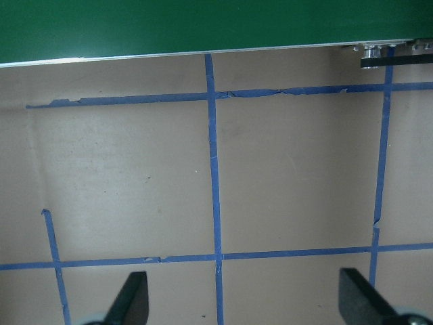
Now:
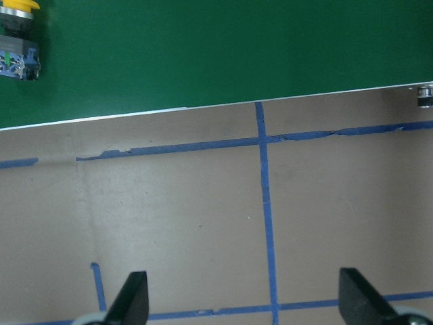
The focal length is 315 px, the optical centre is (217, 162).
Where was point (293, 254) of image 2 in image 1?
[238, 207]
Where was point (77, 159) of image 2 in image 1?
[27, 106]
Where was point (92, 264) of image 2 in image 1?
[43, 210]
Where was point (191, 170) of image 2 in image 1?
[141, 123]
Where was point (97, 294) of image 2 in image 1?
[50, 240]
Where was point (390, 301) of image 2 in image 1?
[326, 255]
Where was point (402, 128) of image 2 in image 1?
[346, 90]
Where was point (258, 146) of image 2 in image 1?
[206, 101]
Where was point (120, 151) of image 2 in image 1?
[70, 100]
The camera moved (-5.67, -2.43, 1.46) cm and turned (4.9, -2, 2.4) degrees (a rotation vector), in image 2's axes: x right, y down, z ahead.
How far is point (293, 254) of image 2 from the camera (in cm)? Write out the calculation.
Match in image 1: (238, 207)
Lens distortion: small
Corrected for the turn = (238, 207) rotated by (-4.9, 2, -2.4) degrees = (252, 234)
Disparity in x = 252 - 293 = -41 px
Pixels from centre = 252 - 217 = 35 px
Depth = (focal length * move right - pixels from centre * move ahead) / disparity = (315 * (-5.67) - 35 * 1.46) / (-41) = (-1786.05 - 51.1) / (-41) = -1837.15 / (-41) = 44.8 cm
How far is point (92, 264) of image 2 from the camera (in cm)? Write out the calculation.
Match in image 1: (43, 210)
Lens distortion: small
Corrected for the turn = (43, 210) rotated by (-4.9, 2, -2.4) degrees = (57, 244)
Disparity in x = 57 - 92 = -35 px
Pixels from centre = 57 - 217 = -160 px
Depth = (focal length * move right - pixels from centre * move ahead) / disparity = (315 * (-5.67) - (-160) * 1.46) / (-35) = (-1786.05 - (-233.6)) / (-35) = -1552.45 / (-35) = 44.4 cm
